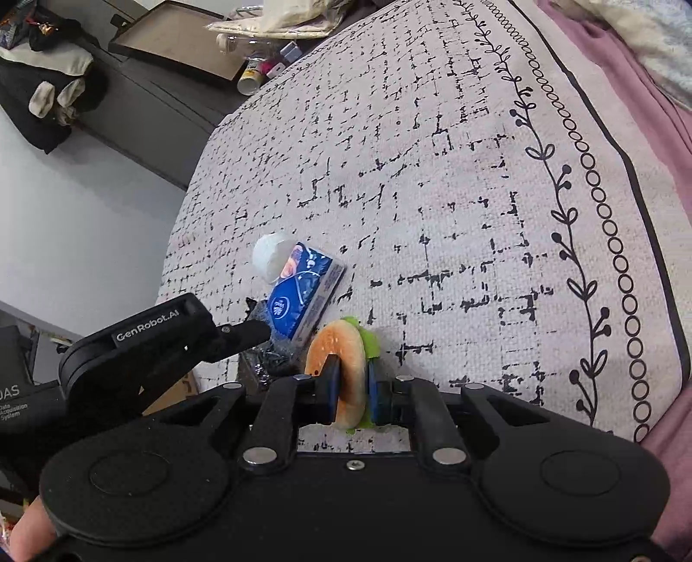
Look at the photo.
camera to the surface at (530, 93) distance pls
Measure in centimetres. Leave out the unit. 17.6
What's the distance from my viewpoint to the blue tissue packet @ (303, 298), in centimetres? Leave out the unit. 22.6
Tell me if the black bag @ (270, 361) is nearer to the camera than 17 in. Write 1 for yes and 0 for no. 1
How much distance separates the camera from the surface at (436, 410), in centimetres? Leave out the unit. 7.7
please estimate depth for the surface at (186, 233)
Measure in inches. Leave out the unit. 19.4
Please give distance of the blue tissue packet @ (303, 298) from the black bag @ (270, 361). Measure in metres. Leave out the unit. 0.050
